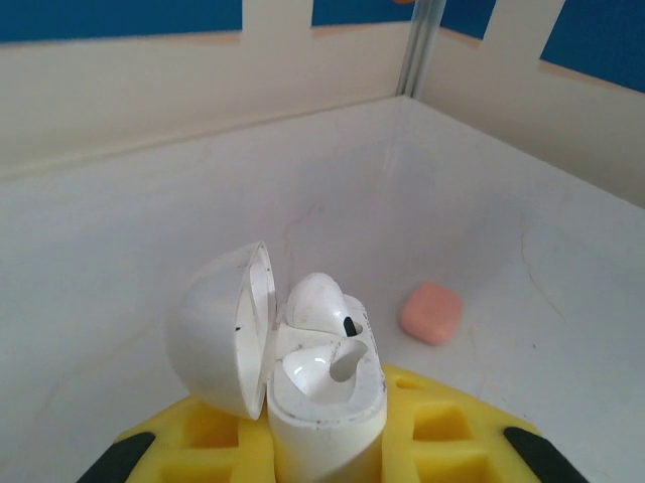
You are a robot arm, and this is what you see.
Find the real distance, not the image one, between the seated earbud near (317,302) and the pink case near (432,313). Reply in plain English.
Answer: I get 27.8 cm.
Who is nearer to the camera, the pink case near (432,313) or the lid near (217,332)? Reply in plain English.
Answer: Closer: the lid
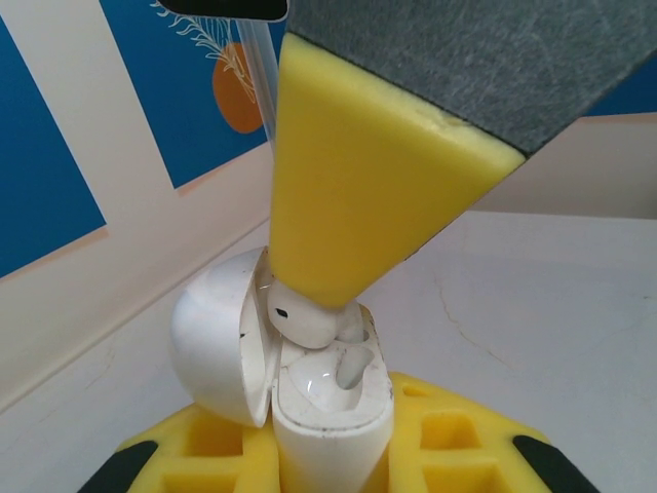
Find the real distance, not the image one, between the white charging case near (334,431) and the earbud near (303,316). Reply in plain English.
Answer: I get 2.1 cm.
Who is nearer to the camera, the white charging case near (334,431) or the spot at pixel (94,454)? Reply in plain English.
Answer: Closer: the white charging case near (334,431)
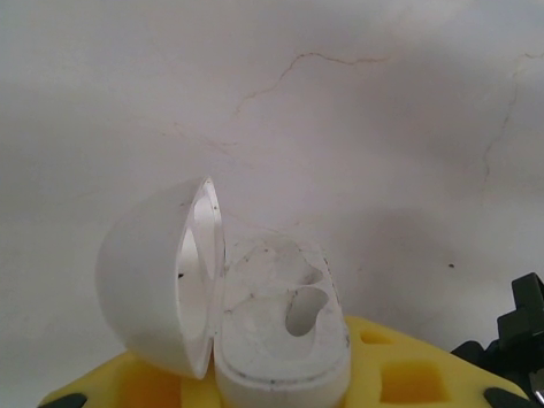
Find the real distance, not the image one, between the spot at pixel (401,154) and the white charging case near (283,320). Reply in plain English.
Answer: I get 22.6 cm.
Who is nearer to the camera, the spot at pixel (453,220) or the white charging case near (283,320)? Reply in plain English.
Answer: Closer: the white charging case near (283,320)
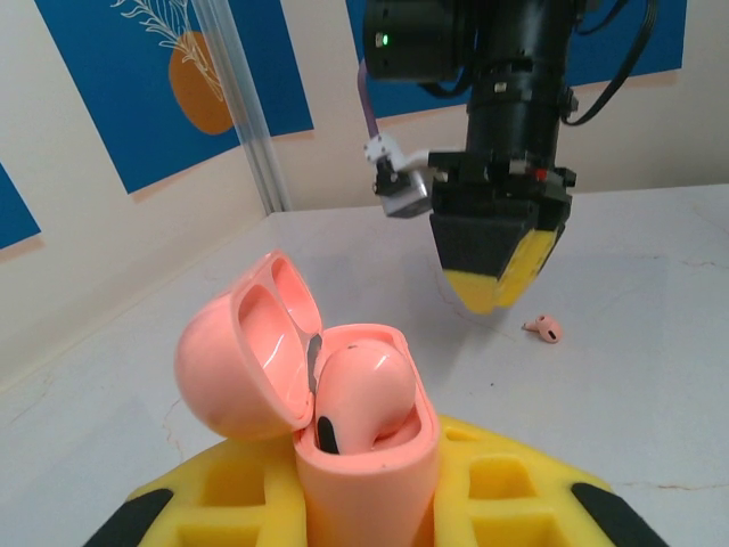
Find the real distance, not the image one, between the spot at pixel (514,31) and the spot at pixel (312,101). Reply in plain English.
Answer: I get 54.5 cm.
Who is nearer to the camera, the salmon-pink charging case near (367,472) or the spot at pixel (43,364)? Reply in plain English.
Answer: Closer: the salmon-pink charging case near (367,472)
